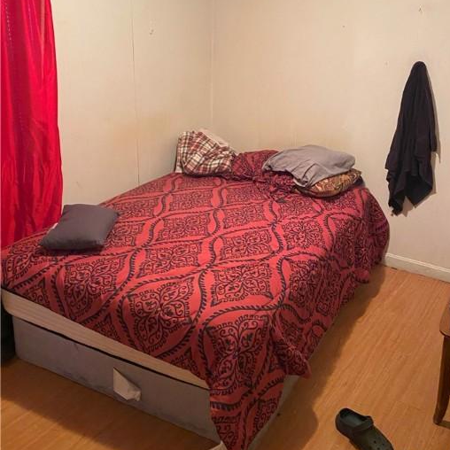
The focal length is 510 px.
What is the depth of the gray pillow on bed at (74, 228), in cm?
239.6
